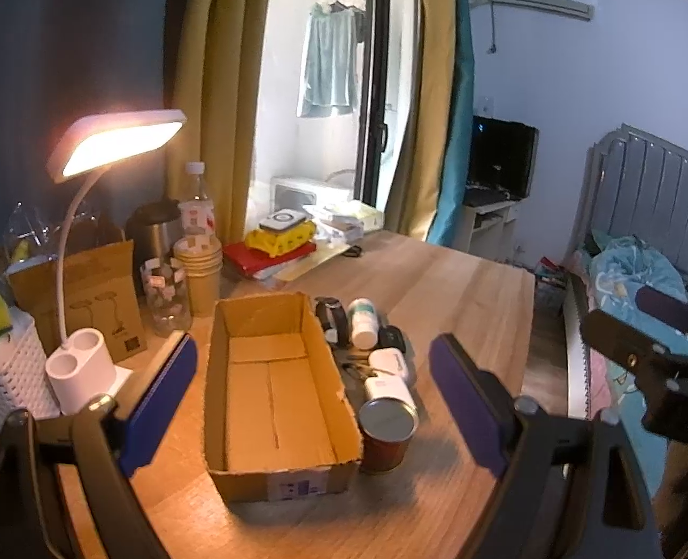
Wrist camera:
is the camera less than 17 cm away from the spot at column 41, row 219

Nope.

So how far away from us is the spot at column 246, row 433 in this picture, in cm? Roughly is fine. Number only.

31

Give me the depth of the spot at column 198, row 271. [cm] Roughly is fine. Number only.

44

hey which is further back, the spot at column 587, row 183 or the spot at column 469, row 67

spot at column 587, row 183

